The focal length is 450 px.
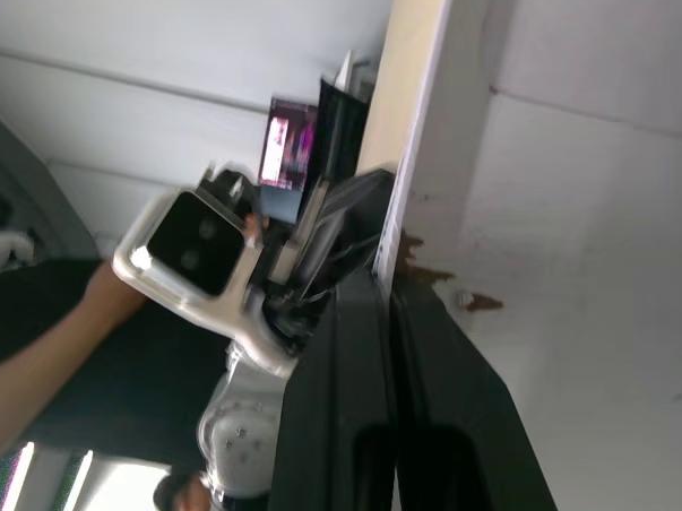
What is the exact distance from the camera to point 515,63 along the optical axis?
111 mm

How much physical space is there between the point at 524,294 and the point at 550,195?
0.026 m

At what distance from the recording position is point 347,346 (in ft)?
0.222

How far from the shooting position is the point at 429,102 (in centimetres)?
10.5

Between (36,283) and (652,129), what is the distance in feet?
3.385

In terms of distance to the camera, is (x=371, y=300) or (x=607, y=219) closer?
(x=371, y=300)

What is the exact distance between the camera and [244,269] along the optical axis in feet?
0.671

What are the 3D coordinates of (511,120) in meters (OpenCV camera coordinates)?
(0.043, -0.034, 0.111)

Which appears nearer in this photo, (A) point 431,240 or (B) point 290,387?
(B) point 290,387

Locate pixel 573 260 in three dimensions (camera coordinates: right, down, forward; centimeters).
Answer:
(5.8, 0.1, 11.1)

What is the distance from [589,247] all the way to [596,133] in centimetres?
3.0

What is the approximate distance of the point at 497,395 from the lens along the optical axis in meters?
0.064

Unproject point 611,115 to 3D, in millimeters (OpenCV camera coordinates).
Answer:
(71, -37, 115)

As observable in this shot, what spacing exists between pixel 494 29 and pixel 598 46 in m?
0.030

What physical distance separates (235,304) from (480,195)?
12.7 cm

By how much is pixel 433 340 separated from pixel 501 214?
0.173ft

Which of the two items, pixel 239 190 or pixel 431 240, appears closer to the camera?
pixel 431 240

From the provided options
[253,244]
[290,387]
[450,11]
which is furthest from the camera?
[253,244]

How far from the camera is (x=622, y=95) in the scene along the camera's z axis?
0.379ft

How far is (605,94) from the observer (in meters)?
0.115

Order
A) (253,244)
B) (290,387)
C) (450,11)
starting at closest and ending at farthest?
(290,387)
(450,11)
(253,244)

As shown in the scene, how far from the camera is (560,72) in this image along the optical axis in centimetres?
11.3

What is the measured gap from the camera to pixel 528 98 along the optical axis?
11.2 centimetres
